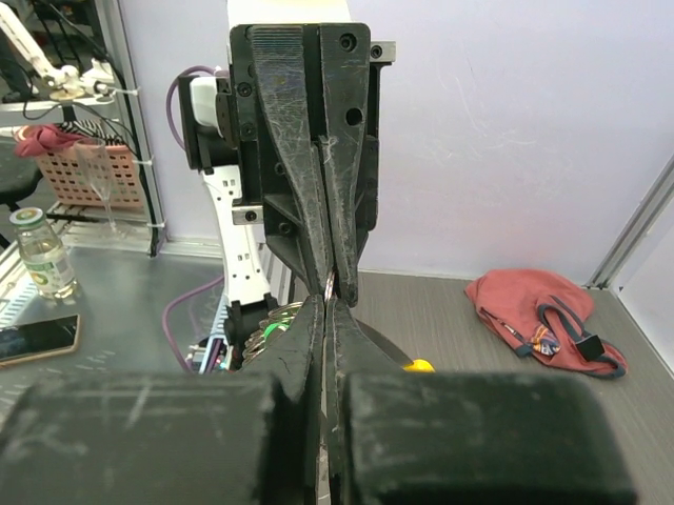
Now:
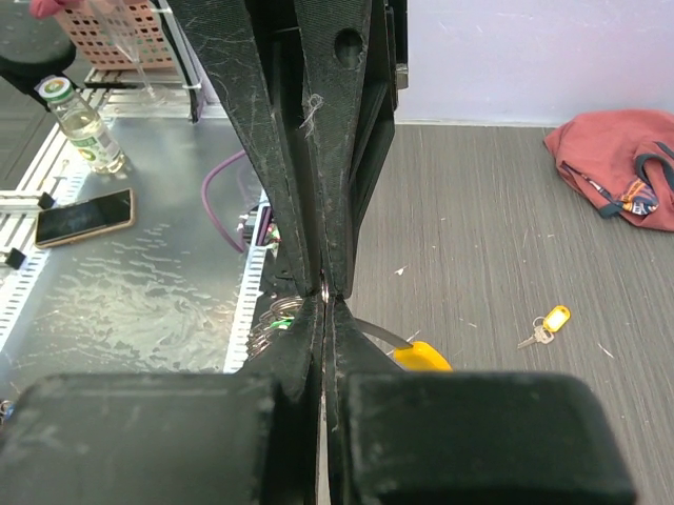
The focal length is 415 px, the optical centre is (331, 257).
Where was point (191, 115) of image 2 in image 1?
[150, 250]
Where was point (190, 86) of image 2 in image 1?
[153, 225]
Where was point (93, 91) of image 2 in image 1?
[54, 221]
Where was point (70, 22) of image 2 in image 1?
[48, 163]
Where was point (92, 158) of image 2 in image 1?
[44, 282]
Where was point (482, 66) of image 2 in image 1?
[411, 228]
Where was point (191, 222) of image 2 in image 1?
[137, 351]
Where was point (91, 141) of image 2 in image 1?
[48, 266]
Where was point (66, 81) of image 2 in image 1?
[39, 211]
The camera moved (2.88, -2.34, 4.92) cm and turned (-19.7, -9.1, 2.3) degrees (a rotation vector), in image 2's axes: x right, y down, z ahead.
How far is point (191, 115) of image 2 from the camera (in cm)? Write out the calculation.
Same point in image 1: (150, 250)
Lens distortion: small
Without the rotation = (150, 250) rotated by (19.7, 9.1, -2.3) degrees = (213, 111)
Parallax in x = 213 − 191 = 22 px
Pixels from centre = 213 − 331 = -118 px
Depth = (focal length × move right − pixels from centre × move ahead) / parallax = (415 × 2.88 − (-118) × 4.92) / 22 = (1195.2 − (-580.56)) / 22 = 1775.76 / 22 = 80.7 cm
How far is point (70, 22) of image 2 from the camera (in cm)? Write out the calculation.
Same point in image 1: (48, 163)
Lens distortion: small
Without the rotation = (48, 163) rotated by (19.7, 9.1, -2.3) degrees = (99, 23)
Parallax in x = 99 − 70 = 29 px
Pixels from centre = 99 − 331 = -232 px
Depth = (focal length × move right − pixels from centre × move ahead) / parallax = (415 × 2.88 − (-232) × 4.92) / 29 = (1195.2 − (-1141.44)) / 29 = 2336.64 / 29 = 80.6 cm
